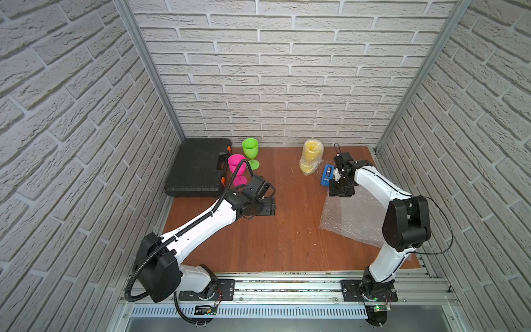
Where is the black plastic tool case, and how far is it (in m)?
(199, 168), 1.039 m
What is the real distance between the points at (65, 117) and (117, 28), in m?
0.402
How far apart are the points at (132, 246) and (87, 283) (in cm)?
19.8
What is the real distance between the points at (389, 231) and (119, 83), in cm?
98.4
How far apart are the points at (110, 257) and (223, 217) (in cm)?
49.3
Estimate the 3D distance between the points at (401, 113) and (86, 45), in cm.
128.5
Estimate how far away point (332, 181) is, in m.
0.851
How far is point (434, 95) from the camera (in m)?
0.839
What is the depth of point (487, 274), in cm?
63.0
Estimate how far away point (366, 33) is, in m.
0.786
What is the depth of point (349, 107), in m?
1.054
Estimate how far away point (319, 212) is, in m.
0.966
